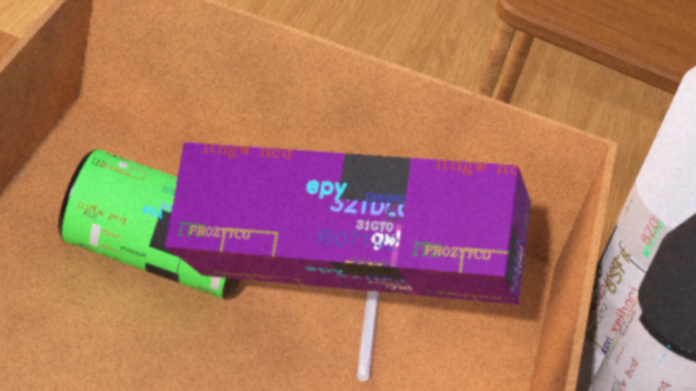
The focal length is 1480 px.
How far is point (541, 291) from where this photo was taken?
109.2 cm

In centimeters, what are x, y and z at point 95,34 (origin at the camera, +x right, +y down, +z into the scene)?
(-18.8, -12.0, 110.5)

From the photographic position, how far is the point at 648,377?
2.820ft

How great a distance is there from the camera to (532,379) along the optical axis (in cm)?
100.5

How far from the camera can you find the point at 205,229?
889 millimetres

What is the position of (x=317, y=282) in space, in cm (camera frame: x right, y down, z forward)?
(-1.9, 5.5, 92.6)

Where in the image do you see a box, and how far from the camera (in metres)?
(352, 222), 0.869 metres

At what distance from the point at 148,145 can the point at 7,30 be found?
5.218 ft

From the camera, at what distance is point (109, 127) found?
111.8cm

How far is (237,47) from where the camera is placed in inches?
42.60

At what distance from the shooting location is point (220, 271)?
0.934 metres

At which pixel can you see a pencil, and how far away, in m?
(368, 335), 0.994 m

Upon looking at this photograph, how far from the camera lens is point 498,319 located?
1055mm
